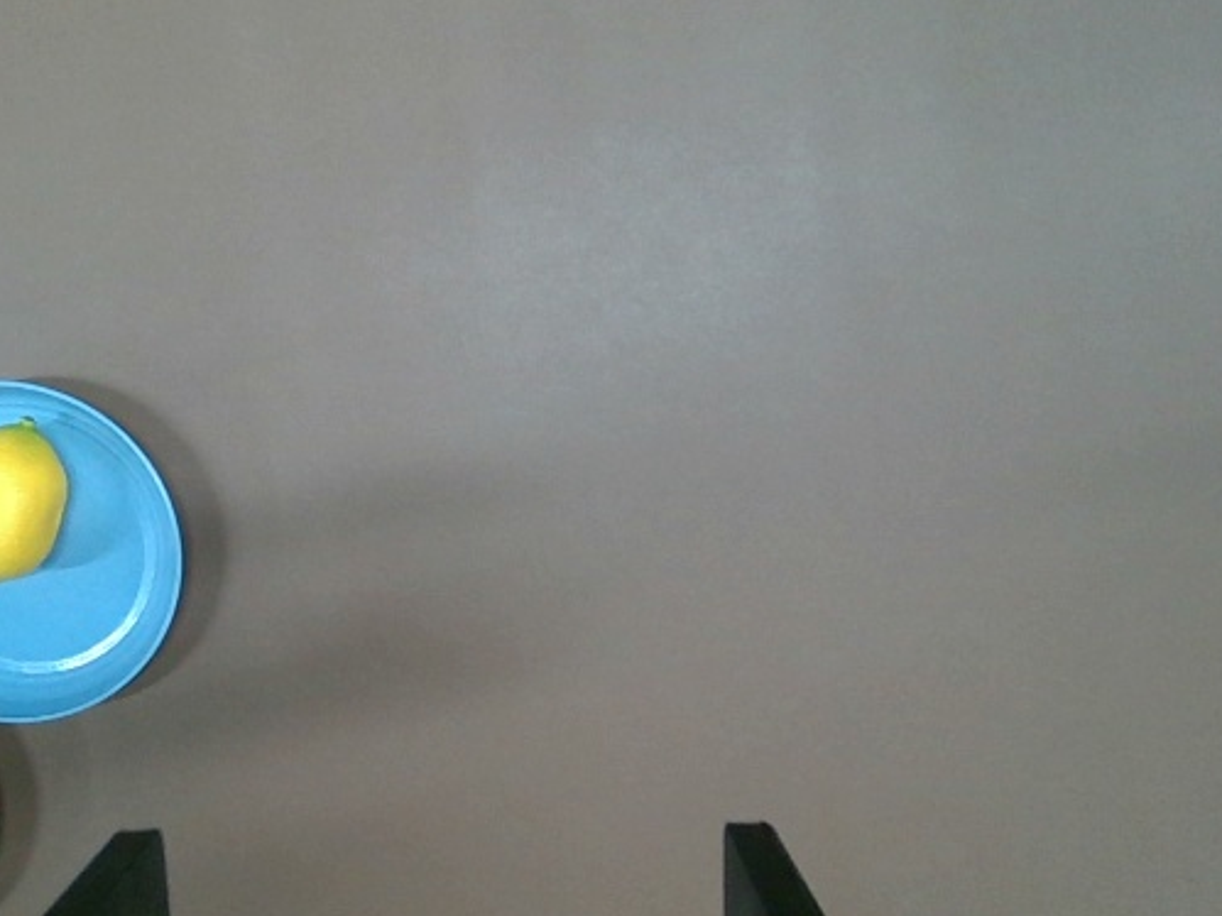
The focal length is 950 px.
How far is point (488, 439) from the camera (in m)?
0.55
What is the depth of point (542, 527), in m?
0.56
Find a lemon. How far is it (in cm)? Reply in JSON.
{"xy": [1, 500], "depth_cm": 48.8}
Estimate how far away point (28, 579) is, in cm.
54.4
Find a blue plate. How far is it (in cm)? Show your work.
Pixel: (40, 647)
Endpoints: (7, 383), (7, 721)
Span in pixels = 721 − 383 = 338 px
True span ≈ 19.1 cm
Distance = focal length × true span / span in pixels = 950 × 19.1 / 338 = 53.7 cm
